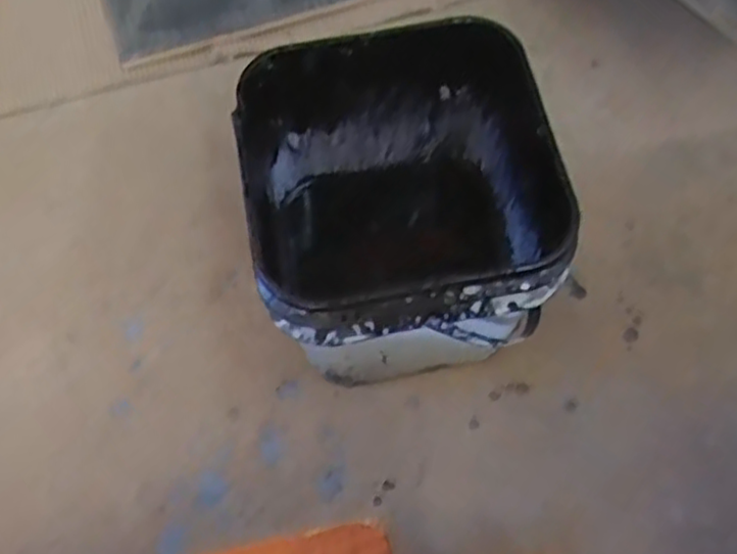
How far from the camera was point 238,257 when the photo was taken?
65.4 centimetres

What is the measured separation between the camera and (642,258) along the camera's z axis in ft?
2.192

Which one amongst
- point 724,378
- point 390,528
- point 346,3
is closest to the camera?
point 390,528

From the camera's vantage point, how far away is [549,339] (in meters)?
0.634

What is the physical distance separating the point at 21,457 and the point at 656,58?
0.670m

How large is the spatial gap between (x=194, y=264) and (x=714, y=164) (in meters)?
0.501

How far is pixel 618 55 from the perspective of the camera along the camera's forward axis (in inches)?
29.10

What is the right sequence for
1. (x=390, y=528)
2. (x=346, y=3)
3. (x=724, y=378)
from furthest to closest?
(x=346, y=3) > (x=724, y=378) > (x=390, y=528)

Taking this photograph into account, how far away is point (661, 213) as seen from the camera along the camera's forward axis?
687mm

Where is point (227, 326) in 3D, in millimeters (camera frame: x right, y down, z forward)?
(-120, 42, 635)

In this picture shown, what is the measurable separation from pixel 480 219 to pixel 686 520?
291 millimetres

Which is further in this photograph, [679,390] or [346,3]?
[346,3]

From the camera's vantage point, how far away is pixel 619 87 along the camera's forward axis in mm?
754

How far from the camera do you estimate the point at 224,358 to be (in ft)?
2.057

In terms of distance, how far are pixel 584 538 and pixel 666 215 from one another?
0.301 m

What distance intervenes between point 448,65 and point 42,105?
0.409 meters

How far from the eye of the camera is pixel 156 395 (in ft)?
2.047

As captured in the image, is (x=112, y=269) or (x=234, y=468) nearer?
(x=234, y=468)

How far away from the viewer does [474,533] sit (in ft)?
1.874

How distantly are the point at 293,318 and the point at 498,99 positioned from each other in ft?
0.739

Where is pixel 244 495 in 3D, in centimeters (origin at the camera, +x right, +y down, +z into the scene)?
(-9.9, 17.3, 59.4)

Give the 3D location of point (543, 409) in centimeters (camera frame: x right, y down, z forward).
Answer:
(14.3, 10.8, 60.9)

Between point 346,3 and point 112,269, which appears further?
point 346,3
